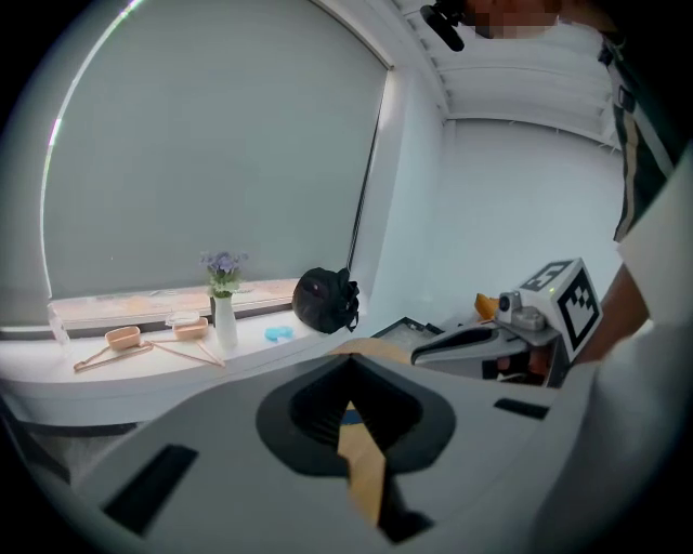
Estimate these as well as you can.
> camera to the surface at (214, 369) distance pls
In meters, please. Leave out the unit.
0.498
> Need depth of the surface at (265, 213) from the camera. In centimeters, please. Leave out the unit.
70.9
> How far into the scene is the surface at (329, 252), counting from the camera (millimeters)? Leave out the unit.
1100
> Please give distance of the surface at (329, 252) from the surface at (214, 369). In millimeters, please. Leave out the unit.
904
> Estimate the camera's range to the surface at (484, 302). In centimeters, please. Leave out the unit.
104.5
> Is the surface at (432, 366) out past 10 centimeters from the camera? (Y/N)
Y
